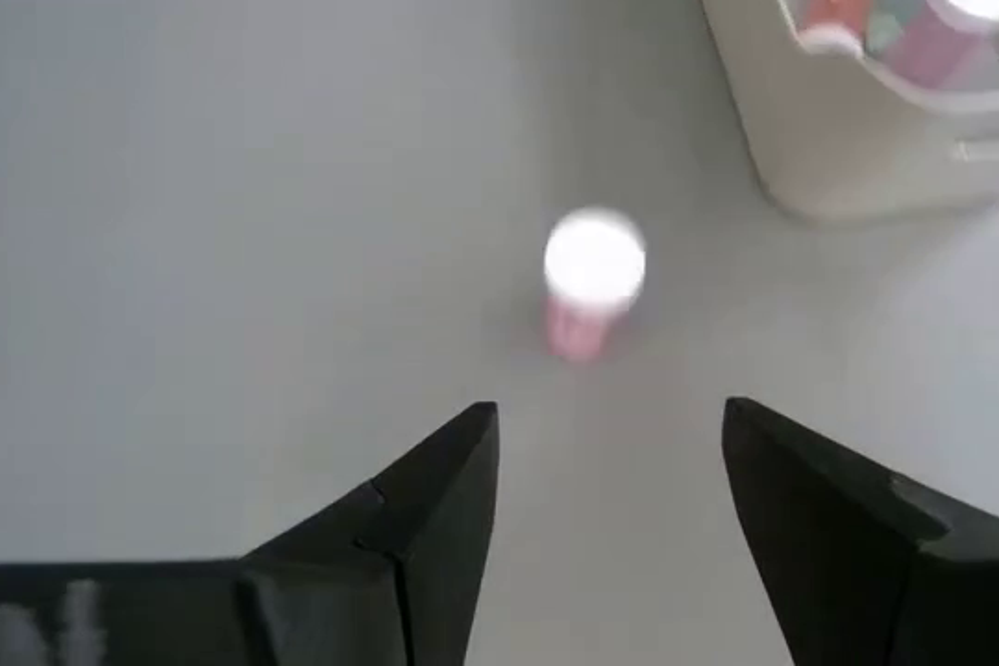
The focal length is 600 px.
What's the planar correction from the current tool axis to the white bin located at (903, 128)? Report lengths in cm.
You'd move 8.1 centimeters right and 5.0 centimeters up.
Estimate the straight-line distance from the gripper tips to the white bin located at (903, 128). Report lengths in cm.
Something like 12.1 centimeters.
